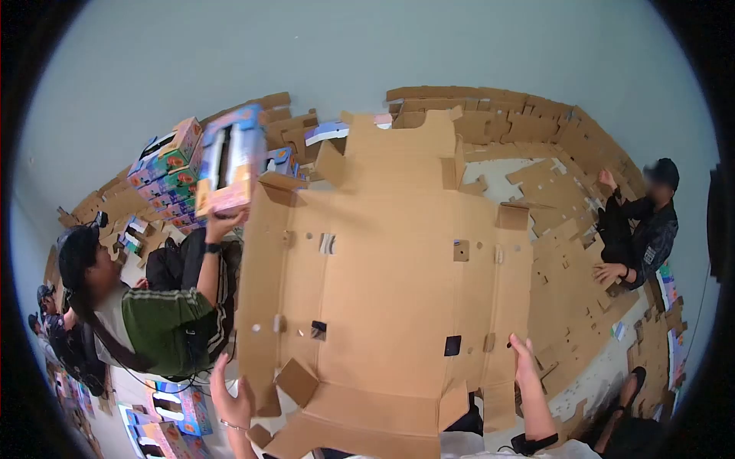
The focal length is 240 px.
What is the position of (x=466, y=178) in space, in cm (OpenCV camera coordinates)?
(55.8, -26.1, 123.7)

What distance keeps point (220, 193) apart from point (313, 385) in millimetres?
629

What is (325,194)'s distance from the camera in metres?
0.478

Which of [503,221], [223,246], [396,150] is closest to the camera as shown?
[503,221]

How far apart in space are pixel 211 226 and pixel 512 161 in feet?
5.719

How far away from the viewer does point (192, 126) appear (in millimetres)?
761

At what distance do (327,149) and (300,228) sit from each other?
191mm

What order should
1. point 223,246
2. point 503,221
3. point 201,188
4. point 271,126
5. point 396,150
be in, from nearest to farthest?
point 503,221, point 396,150, point 201,188, point 223,246, point 271,126

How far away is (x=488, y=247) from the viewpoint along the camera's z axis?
408 millimetres

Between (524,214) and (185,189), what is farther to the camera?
(185,189)

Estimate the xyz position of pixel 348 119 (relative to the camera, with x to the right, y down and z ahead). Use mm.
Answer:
(-50, -261, 544)

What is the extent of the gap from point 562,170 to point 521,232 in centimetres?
156.3

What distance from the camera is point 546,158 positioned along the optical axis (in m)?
1.406

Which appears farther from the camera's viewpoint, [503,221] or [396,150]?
[396,150]

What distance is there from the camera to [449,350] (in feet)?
1.179

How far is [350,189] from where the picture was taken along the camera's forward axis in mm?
471

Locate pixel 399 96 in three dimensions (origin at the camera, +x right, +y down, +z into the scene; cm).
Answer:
(16.4, -69.3, 113.0)

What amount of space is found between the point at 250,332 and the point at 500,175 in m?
1.440

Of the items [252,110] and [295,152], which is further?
[295,152]

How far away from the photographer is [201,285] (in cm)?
63.4

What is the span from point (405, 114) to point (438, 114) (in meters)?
0.813

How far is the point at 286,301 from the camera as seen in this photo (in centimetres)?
43.2

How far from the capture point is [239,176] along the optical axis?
656 millimetres
